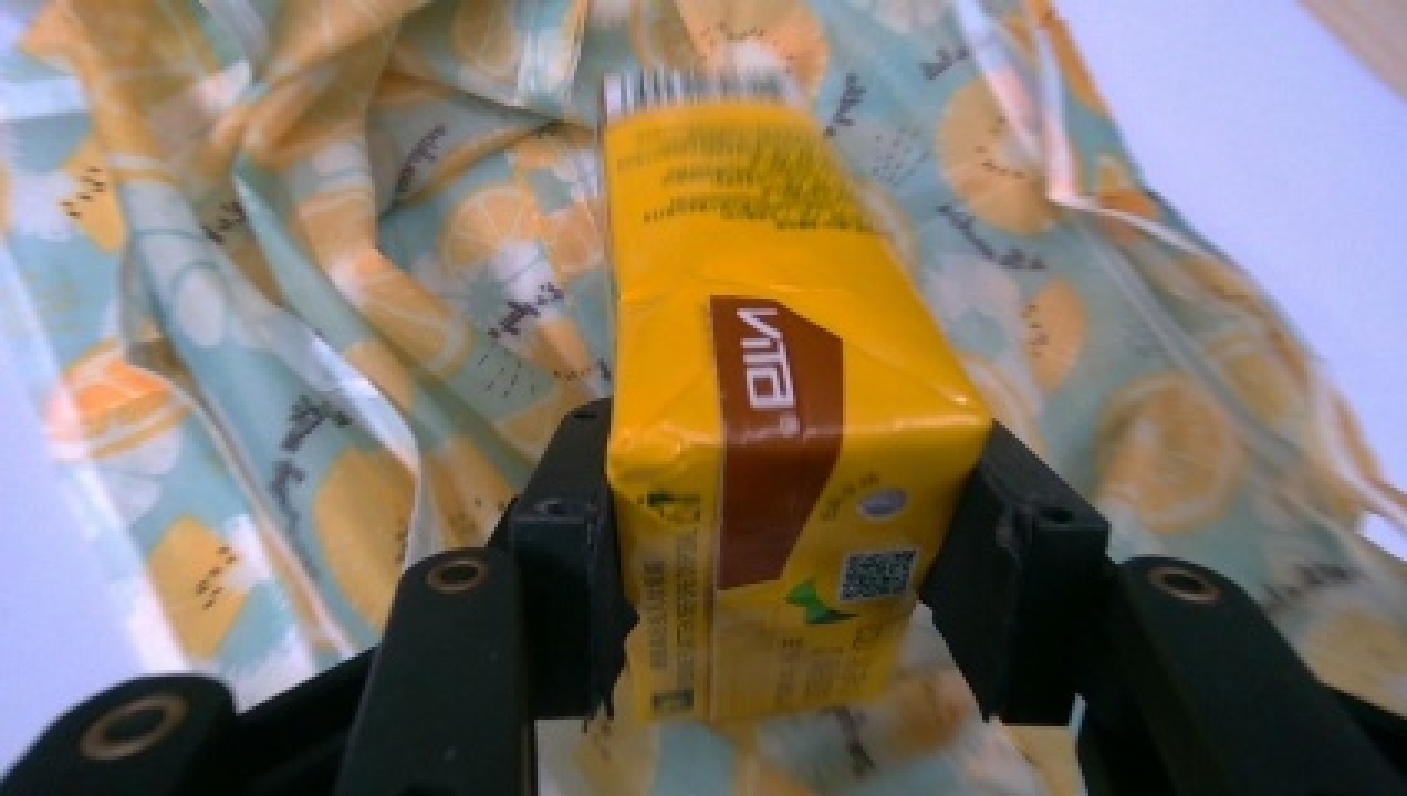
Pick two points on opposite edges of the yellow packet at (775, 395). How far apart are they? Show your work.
True span ≈ 4.0 cm
Endpoints: (614, 397), (973, 393)
Span in the image = √((973 − 614)² + (397 − 393)²) = 359 px
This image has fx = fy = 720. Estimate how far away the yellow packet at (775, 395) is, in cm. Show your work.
Distance = focal length × true span ÷ span in the image = 720 × 4.0 ÷ 359 = 8.0 cm
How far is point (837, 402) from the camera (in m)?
0.078
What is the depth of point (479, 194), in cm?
19.0
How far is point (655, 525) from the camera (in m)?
0.080
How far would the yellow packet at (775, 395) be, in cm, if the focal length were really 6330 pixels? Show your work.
Distance = focal length × true span ÷ span in the image = 6330 × 4.0 ÷ 359 = 70.5 cm
